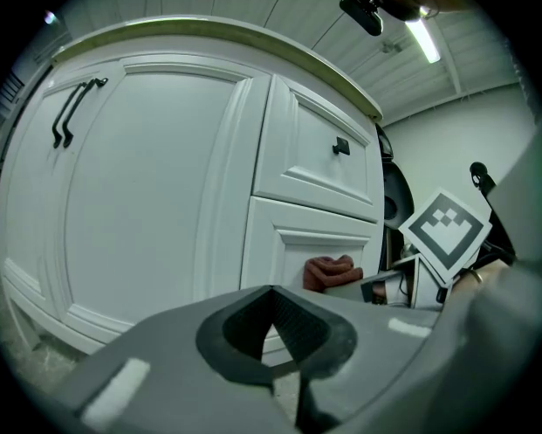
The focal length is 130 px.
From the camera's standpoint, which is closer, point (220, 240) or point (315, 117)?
point (220, 240)

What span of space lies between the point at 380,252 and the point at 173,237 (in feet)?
1.35

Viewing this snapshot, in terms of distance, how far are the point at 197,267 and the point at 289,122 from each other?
22.3 centimetres

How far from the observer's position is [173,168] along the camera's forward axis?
0.12 metres

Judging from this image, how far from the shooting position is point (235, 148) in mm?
140

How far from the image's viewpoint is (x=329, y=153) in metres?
0.20

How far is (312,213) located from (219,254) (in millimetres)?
127

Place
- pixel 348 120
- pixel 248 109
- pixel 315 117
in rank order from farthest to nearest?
1. pixel 348 120
2. pixel 315 117
3. pixel 248 109

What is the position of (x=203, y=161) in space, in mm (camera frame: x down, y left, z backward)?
(-61, 74, -130)

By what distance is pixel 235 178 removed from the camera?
140 mm

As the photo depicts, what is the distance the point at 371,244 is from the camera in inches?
9.70

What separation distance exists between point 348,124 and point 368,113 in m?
0.17

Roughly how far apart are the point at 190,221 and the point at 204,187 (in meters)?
0.04

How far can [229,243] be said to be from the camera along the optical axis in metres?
0.14

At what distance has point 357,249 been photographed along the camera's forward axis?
9.03 inches

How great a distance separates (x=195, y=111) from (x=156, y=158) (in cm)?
7.6

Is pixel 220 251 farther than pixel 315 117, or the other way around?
pixel 315 117

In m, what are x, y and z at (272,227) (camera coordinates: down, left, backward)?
(0.012, -0.002, -0.152)

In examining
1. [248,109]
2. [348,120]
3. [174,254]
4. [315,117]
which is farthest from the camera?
[348,120]

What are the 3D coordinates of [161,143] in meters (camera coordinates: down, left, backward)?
(-0.083, 0.123, -0.110)

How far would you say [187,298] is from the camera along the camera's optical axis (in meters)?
0.12

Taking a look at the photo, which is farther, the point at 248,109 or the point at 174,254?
the point at 248,109

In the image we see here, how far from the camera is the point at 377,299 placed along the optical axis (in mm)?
100
